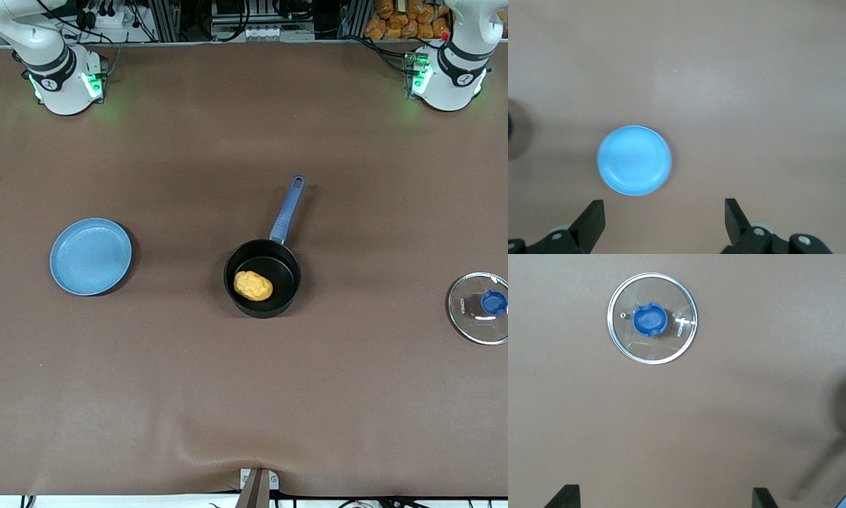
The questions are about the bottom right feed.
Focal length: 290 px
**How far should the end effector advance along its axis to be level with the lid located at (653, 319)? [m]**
0.37

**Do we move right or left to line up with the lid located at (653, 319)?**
left

